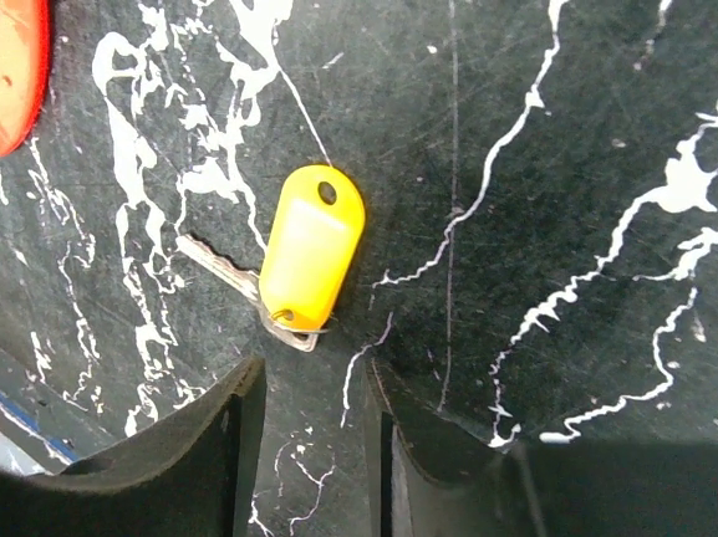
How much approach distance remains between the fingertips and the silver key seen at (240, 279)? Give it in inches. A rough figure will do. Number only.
1

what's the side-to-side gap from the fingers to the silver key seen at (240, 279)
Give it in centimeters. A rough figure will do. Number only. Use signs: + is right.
-2

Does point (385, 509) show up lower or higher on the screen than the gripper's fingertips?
lower

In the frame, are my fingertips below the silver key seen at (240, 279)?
yes

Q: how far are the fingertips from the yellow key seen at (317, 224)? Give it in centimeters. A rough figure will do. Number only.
4

